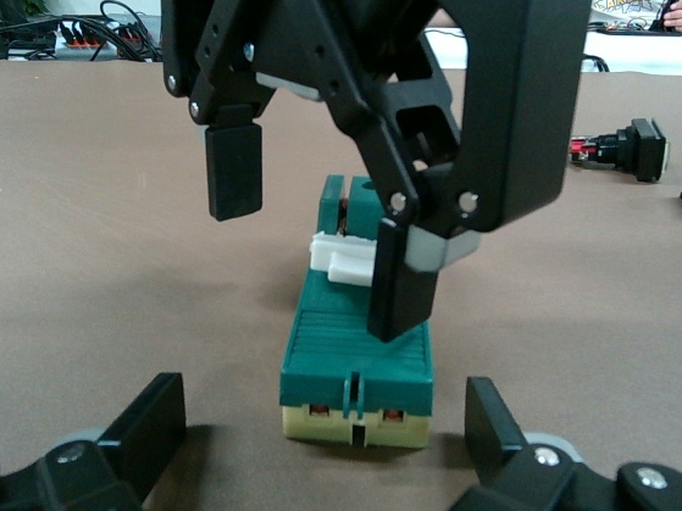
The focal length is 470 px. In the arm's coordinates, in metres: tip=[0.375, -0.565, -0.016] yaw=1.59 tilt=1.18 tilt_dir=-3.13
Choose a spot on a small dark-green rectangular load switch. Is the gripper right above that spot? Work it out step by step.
Small dark-green rectangular load switch: pixel (359, 353)
Where the gripper would land: (326, 402)
Offset right in the image ≈ 0.011 m
Offset up in the image ≈ -0.013 m, ignoring height (the point only appears above the landing spot because of the viewpoint)
Image right, in the arm's axes = (cos(yaw), sin(yaw)) = (cos(1.59), sin(1.59)) = (-0.019, 1.000)
Image up, in the arm's axes = (-sin(yaw), cos(yaw)) = (-1.000, -0.019)
Move = offset right · image right + offset up · image up = 0.011 · (-0.019, 1.000) + (-0.013) · (-1.000, -0.019) = (0.013, 0.011) m
New position = tip + move = (0.375, -0.565) + (0.013, 0.011) = (0.388, -0.554) m
Distance to move = √(0.013² + 0.011²) = 0.017 m
Lined up (within 0.02 m)? 0.017 < 0.02, so yes
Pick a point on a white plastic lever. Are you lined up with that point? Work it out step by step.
White plastic lever: pixel (341, 257)
Where the gripper would land: (326, 402)
Offset right in the image ≈ 0.005 m
Offset up in the image ≈ 0.012 m
Image right, in the arm's axes = (cos(yaw), sin(yaw)) = (cos(1.59), sin(1.59)) = (-0.019, 1.000)
Image up, in the arm's axes = (-sin(yaw), cos(yaw)) = (-1.000, -0.019)
Move = offset right · image right + offset up · image up = 0.005 · (-0.019, 1.000) + 0.012 · (-1.000, -0.019) = (-0.012, 0.005) m
New position = tip + move = (0.375, -0.565) + (-0.012, 0.005) = (0.363, -0.560) m
Distance to move = √((-0.012)² + 0.005²) = 0.013 m
Lined up (within 0.02 m)? 0.013 < 0.02, so yes
